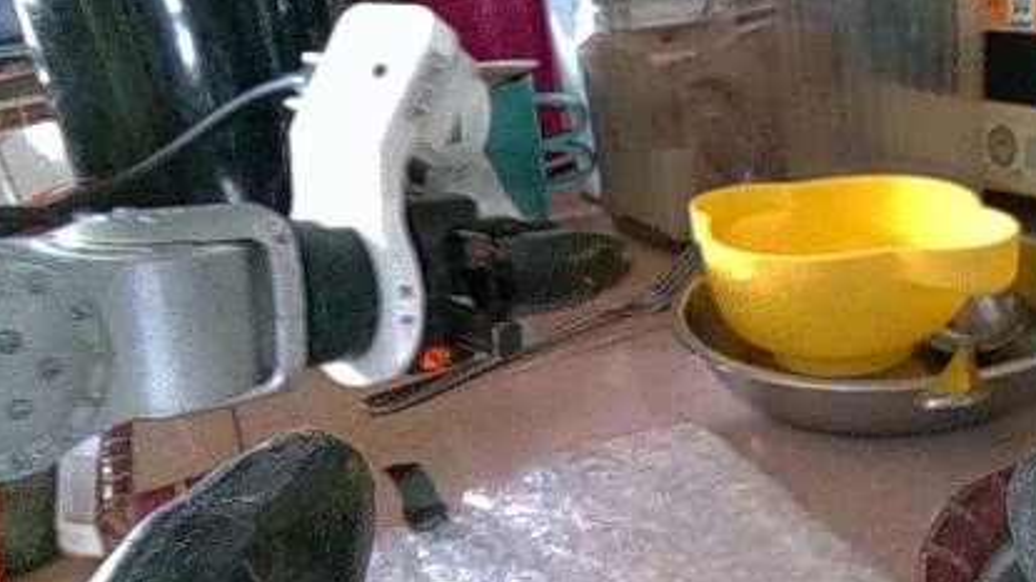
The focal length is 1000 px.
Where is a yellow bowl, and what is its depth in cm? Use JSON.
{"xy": [835, 271], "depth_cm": 35.4}
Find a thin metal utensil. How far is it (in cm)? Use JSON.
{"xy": [650, 305], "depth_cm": 49.1}
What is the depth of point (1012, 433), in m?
0.343
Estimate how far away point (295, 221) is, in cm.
31.5
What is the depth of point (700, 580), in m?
0.271
